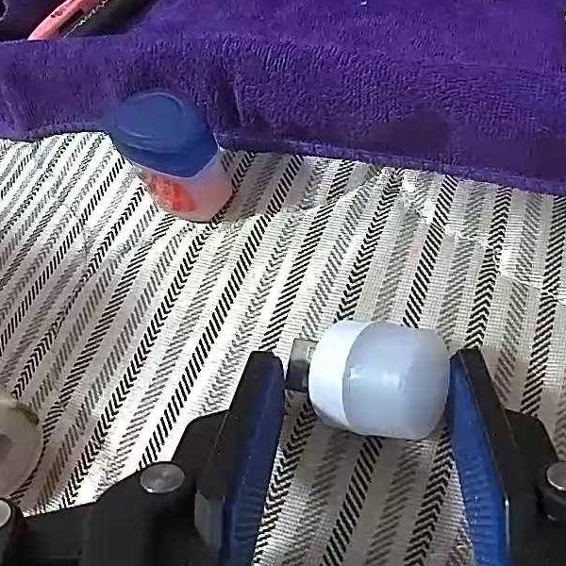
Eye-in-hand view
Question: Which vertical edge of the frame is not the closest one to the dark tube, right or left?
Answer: Right

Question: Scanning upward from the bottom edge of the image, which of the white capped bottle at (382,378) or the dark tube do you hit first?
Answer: The white capped bottle

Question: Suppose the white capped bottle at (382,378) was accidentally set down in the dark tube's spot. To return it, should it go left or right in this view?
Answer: Right

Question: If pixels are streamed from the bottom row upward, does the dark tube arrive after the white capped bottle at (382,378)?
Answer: Yes

